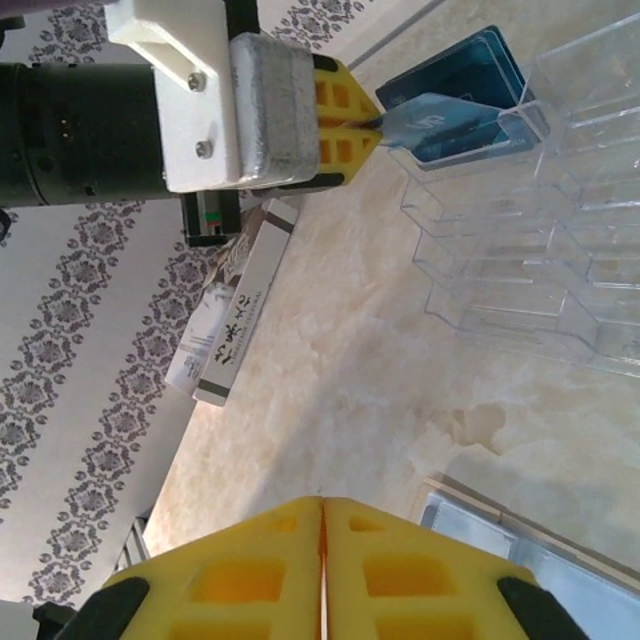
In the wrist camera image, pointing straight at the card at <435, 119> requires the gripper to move up.
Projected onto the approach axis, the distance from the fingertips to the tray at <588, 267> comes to 190 millimetres.
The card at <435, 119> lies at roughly 245 millimetres from the camera.
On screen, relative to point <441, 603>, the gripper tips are higher.
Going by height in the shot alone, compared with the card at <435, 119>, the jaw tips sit lower.
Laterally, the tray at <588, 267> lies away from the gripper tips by 140 millimetres right.
